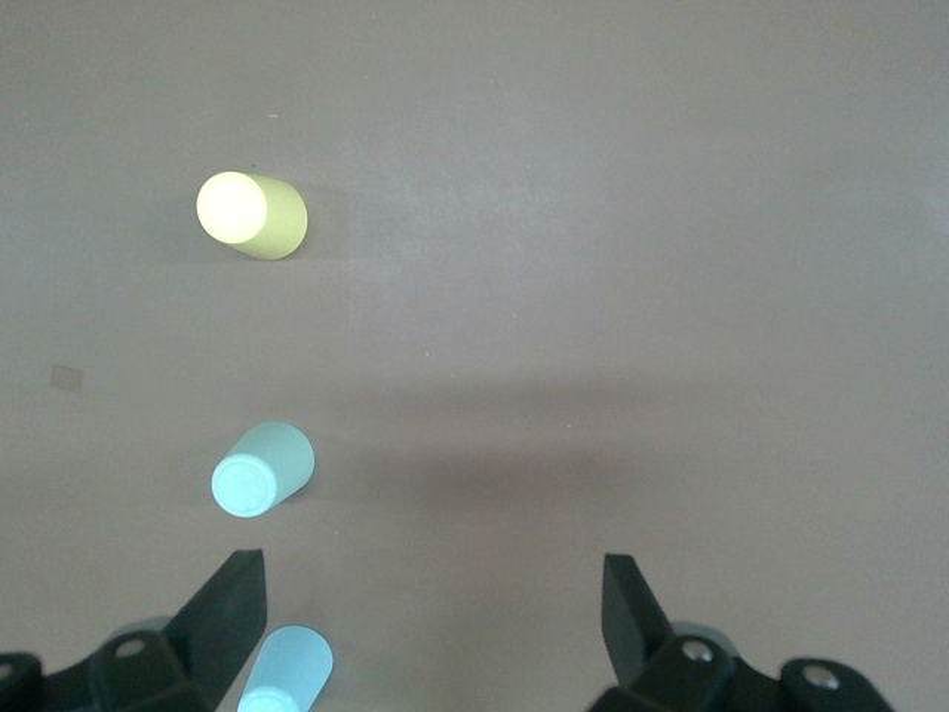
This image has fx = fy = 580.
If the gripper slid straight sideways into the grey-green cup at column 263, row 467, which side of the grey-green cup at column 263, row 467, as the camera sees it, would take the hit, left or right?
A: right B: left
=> A
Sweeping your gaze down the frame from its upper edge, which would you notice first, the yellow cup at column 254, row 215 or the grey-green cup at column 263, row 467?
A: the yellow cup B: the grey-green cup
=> A
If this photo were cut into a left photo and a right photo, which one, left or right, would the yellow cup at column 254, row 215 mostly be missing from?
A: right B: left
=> A
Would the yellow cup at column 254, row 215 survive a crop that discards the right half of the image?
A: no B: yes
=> B
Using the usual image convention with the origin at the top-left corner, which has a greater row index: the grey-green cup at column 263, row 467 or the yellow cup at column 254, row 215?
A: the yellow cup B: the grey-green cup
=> B
